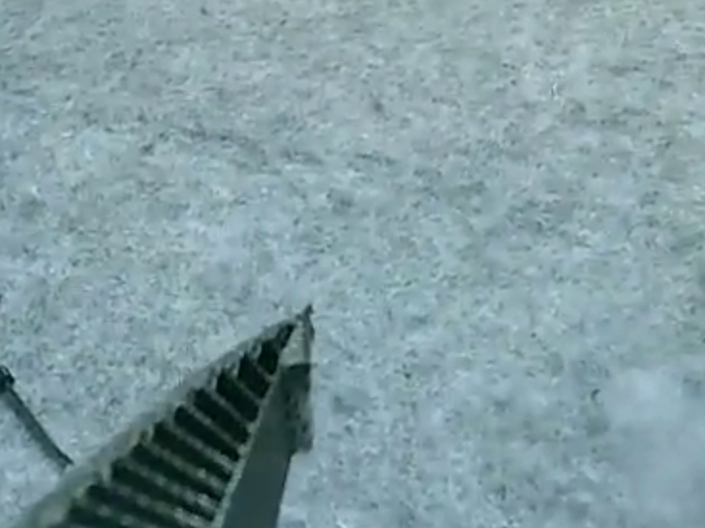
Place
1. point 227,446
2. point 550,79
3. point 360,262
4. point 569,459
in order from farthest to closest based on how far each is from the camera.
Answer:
point 550,79
point 360,262
point 569,459
point 227,446

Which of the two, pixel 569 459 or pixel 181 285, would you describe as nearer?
pixel 569 459

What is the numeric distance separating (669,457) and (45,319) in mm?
156

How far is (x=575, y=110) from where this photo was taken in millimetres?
242

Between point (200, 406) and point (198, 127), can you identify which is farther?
point (198, 127)

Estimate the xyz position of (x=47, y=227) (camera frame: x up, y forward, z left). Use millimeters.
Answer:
(10, 242, 86)

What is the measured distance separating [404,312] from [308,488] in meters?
0.049

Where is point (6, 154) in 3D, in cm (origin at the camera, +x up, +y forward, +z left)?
(3.3, 25.6, 10.3)

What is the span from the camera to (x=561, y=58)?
25.1 centimetres

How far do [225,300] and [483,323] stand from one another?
0.066m

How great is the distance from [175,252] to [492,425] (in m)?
0.095

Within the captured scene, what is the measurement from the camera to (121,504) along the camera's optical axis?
0.312 ft

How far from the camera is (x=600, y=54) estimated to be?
25.0cm

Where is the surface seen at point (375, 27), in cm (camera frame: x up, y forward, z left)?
(7.3, 26.5, -0.7)

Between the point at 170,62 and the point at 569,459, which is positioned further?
the point at 170,62

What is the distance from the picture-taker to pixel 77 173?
25.0 centimetres

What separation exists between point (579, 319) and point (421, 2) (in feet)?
0.379

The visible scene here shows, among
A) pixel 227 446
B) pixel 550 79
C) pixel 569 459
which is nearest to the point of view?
pixel 227 446

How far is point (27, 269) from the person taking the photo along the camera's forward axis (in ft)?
0.773

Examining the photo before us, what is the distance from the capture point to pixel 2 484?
0.681 feet

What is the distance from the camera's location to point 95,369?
21.9 cm

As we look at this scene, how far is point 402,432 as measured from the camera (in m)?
0.203

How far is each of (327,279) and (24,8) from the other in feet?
0.493
